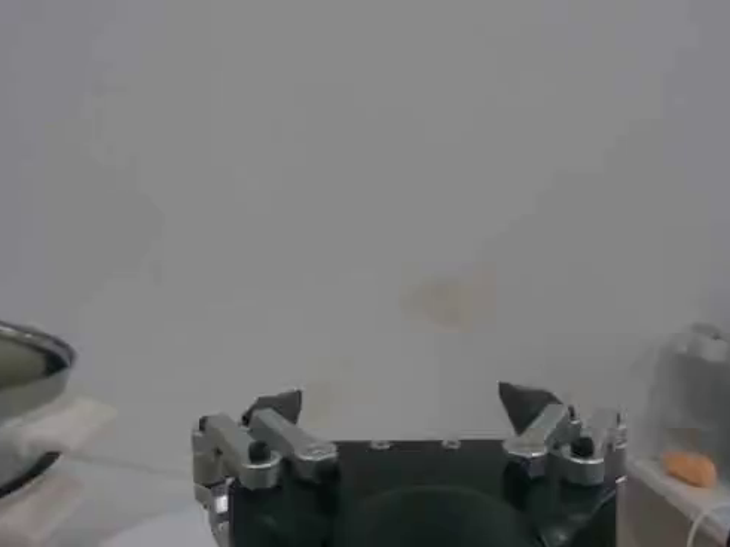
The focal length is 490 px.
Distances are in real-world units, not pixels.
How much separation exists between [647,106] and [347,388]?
1.847 ft

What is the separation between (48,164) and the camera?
2.294 ft

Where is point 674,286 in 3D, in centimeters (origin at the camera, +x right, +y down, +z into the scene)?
(43.0, 1.8, 66.3)

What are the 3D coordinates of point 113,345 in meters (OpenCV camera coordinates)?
(-0.346, 0.100, 0.686)

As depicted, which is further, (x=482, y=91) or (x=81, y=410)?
(x=482, y=91)

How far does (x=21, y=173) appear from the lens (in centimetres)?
69.9

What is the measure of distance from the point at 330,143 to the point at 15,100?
44.3 cm

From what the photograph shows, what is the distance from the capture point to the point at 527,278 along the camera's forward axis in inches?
26.18

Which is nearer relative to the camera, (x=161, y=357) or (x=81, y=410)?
(x=81, y=410)

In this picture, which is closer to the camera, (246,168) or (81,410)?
(81,410)

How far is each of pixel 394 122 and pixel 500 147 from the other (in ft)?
0.480

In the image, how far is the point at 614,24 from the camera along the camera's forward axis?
65.6 centimetres

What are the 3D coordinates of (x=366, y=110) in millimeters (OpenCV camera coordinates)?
(3, -218, 666)

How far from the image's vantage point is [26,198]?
0.700 m

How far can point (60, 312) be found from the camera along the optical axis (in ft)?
2.294

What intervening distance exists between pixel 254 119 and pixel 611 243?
1.686 feet

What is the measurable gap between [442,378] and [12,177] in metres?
0.657

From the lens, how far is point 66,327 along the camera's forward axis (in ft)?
2.273

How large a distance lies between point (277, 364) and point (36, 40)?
0.553m

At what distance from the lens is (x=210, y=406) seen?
0.677m

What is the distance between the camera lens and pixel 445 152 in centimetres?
66.3
